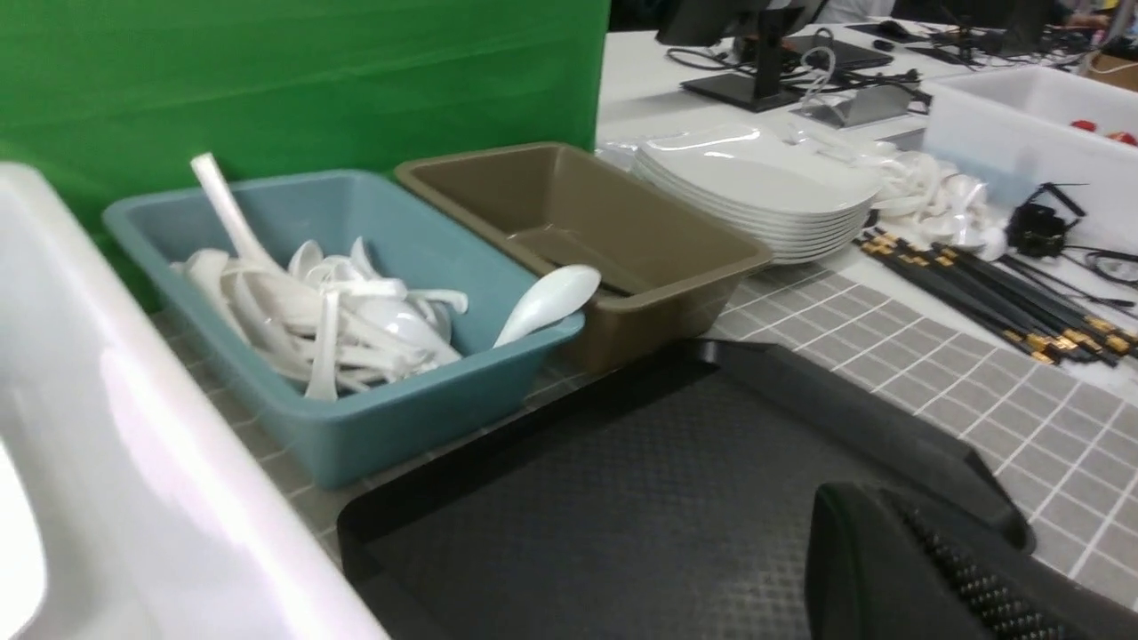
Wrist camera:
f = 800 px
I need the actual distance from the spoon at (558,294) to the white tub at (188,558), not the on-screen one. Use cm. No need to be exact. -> 30 cm.
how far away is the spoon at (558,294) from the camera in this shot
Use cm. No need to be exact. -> 56 cm.
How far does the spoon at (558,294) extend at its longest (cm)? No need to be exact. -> 8 cm.
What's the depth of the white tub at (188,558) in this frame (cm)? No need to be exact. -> 34 cm.
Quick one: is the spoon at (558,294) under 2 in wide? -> Yes.
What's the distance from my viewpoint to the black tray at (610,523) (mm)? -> 511 mm.
